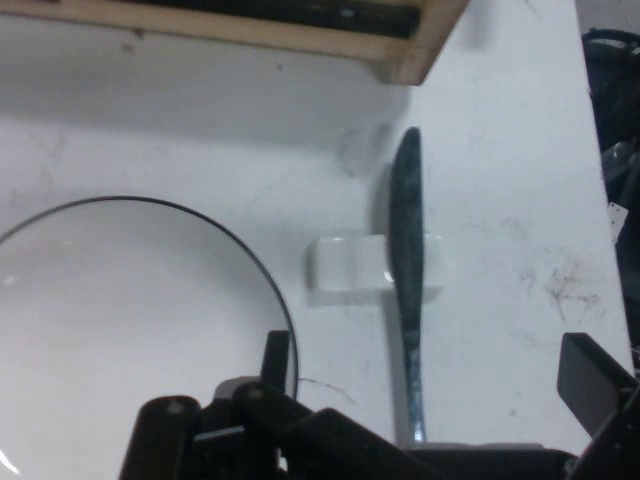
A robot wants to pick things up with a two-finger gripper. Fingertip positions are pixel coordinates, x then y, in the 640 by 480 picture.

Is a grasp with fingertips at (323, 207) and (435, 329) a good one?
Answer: No

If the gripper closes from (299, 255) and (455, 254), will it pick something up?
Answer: Yes

